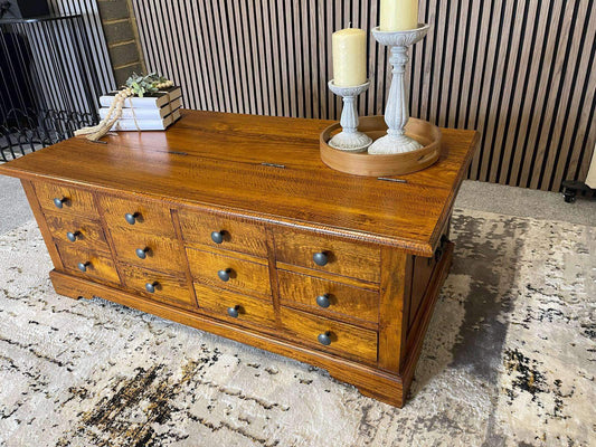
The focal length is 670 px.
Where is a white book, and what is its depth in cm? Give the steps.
Pixel: (145, 111)
Edge pixels: (100, 115), (179, 107)
Span in pixels = √((179 − 100)² + (115 − 107)²) = 79 px
Actual span ≈ 24.0 cm
Distance from the camera = focal length × actual span ÷ span in pixels = 670 × 24.0 ÷ 79 = 203.5 cm
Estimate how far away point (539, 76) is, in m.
2.396
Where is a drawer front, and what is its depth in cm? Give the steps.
Pixel: (328, 254)
Edge pixels: (275, 243), (379, 266)
Span in pixels = √((379 − 275)² + (266 − 243)²) = 107 px
Actual span ≈ 23.9 cm
Distance from the camera = focal length × actual span ÷ span in pixels = 670 × 23.9 ÷ 107 = 149.7 cm
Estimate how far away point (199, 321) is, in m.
1.831
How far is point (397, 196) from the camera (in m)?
1.529
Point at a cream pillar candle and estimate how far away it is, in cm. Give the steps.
Pixel: (349, 57)
Edge pixels: (349, 28), (349, 86)
Span in pixels = 86 − 28 = 58 px
Actual span ≈ 13.9 cm
Distance from the camera = focal length × actual span ÷ span in pixels = 670 × 13.9 ÷ 58 = 160.6 cm
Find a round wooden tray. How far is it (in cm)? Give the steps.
Pixel: (384, 161)
Edge pixels: (321, 154), (440, 145)
Span in pixels = √((440 − 321)² + (154 − 145)²) = 119 px
Actual span ≈ 28.9 cm
Distance from the camera = focal length × actual span ÷ span in pixels = 670 × 28.9 ÷ 119 = 162.7 cm
